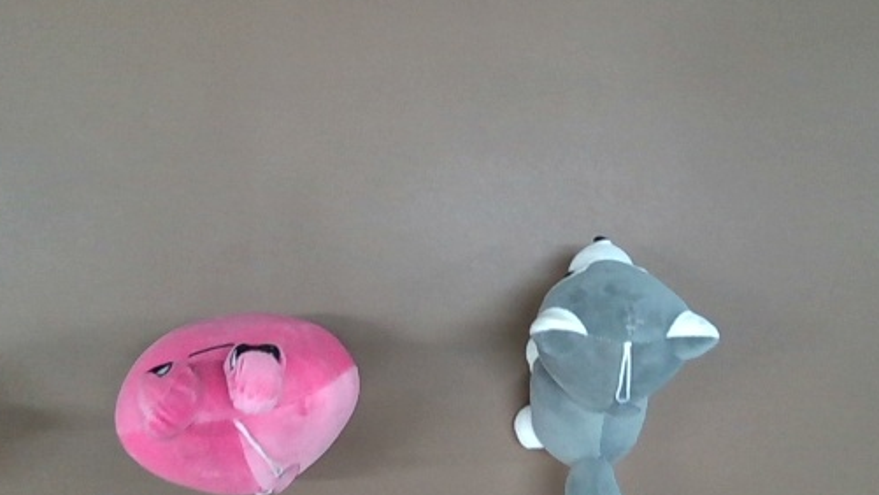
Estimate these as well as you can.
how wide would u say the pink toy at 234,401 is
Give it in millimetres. 177 mm
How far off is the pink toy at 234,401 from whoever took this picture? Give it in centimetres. 45.3 cm
